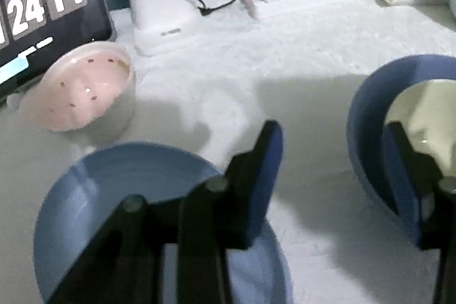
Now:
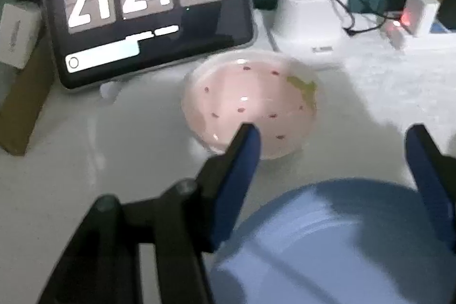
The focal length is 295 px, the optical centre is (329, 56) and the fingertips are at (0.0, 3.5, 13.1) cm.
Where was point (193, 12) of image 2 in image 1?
[61, 22]
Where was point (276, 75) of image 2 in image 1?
[112, 62]
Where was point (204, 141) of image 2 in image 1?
[53, 130]
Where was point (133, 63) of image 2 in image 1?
[27, 75]
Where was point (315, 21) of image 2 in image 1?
[160, 8]
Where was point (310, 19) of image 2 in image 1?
[155, 7]
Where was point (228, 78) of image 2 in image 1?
[79, 72]
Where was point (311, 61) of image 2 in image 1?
[160, 45]
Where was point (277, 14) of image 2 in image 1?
[133, 9]
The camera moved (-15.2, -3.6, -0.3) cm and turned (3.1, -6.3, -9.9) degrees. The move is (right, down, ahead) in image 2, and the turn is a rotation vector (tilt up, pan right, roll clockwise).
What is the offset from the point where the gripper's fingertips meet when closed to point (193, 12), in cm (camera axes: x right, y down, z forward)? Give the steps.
In image 1: (61, 22)
Lens distortion: too large to triangulate
Depth by eye ~ 30.0 cm
Right of the camera ~ -15.2 cm
Down from the camera ~ -4.9 cm
From the fingertips = (right, down, depth) - fingertips = (-15.2, -4.9, 30.0) - (0.0, 3.5, 13.1) = (-15.2, -8.4, 16.9) cm
Between the fingers? no
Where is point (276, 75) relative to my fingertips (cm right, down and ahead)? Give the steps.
In image 1: (112, 62)
Lens distortion: too large to triangulate
Depth by eye ~ 28.0 cm
Right of the camera = (x - centre x) * depth / focal length = (276 - 329) * 28.0 / 295 = -5.0 cm
Down from the camera = (y - centre y) * depth / focal length = (75 - 56) * 28.0 / 295 = 1.8 cm
From the fingertips = (right, down, depth) - fingertips = (-5.0, 1.8, 28.0) - (0.0, 3.5, 13.1) = (-5.0, -1.7, 14.9) cm
Between the fingers? no
